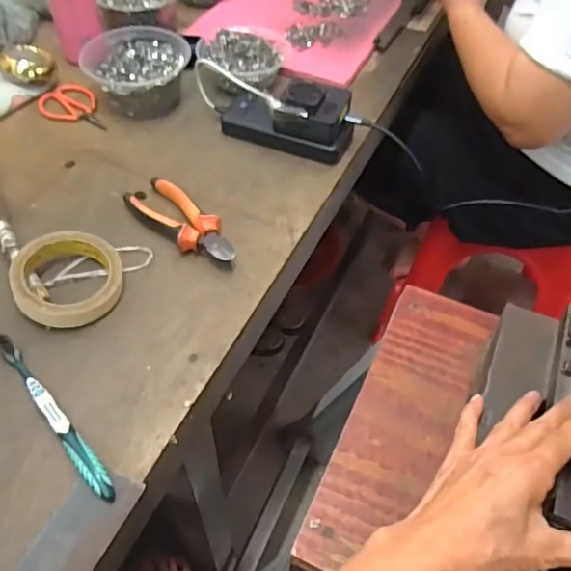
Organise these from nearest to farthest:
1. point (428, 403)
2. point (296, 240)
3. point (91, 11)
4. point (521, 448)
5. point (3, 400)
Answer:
point (521, 448) → point (3, 400) → point (428, 403) → point (296, 240) → point (91, 11)

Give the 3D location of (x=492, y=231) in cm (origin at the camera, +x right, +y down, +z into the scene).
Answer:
(35.6, -9.2, 94.8)

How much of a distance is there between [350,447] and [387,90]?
1.665ft

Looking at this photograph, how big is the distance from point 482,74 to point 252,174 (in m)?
0.368

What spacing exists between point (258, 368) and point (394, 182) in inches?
21.18

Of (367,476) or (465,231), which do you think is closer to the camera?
(367,476)

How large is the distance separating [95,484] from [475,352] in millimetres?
364

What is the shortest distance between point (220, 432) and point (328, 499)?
815 millimetres

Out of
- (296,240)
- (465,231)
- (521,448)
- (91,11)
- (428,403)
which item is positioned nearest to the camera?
(521,448)

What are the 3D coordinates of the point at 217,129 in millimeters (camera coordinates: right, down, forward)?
(-86, -197, 697)

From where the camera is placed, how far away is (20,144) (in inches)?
25.94

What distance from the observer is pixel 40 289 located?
1.702 ft

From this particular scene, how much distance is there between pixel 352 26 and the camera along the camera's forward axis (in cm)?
84.3

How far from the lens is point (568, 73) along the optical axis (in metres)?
0.657

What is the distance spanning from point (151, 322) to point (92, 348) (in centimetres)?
5.7

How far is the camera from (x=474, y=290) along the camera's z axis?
1452 millimetres

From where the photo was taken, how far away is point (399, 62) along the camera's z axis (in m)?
0.817

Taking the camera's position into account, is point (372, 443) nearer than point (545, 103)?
Yes

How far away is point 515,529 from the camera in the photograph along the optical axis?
318 millimetres

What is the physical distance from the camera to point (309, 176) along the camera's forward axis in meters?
0.645

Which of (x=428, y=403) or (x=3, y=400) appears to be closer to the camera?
(x=3, y=400)

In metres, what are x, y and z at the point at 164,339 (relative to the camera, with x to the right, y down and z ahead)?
(-0.111, 0.049, 0.504)

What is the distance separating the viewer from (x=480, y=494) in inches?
12.98
